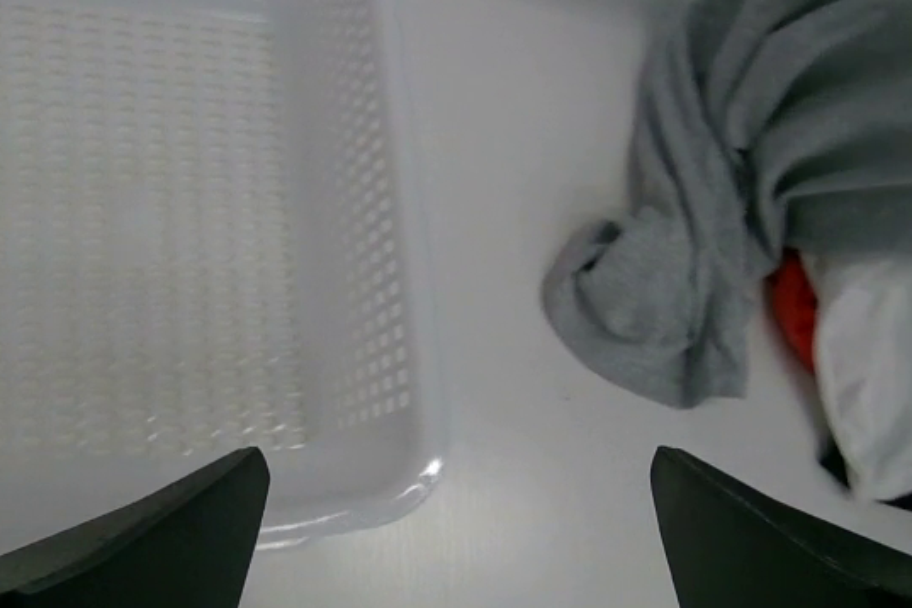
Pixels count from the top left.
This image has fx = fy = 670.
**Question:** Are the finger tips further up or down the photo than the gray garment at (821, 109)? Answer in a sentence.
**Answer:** In the photo, the finger tips appear further down.

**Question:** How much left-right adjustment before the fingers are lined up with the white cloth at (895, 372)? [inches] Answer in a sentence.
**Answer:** The left-right offset of the white cloth at (895, 372) with respect to the end effector is 12.2 inches right.

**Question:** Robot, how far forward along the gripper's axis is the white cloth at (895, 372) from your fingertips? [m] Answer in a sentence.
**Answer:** In the pointing direction, the distance still to close between the jaws and the white cloth at (895, 372) is 0.224 meters.

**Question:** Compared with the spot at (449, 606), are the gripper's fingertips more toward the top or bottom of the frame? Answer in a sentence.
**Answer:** The gripper's fingertips are closer to the top edge than the spot at (449, 606).

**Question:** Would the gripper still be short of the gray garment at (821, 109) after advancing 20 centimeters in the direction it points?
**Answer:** yes

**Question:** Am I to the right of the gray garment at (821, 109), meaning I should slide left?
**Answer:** no

